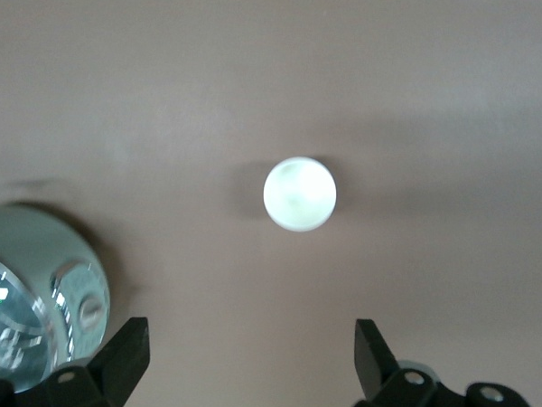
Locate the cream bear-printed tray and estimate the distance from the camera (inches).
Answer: I can't spot any cream bear-printed tray.
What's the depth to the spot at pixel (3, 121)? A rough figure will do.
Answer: 18 inches
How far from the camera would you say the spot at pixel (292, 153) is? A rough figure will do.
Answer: 18 inches
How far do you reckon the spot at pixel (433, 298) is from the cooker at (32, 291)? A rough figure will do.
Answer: 19 inches
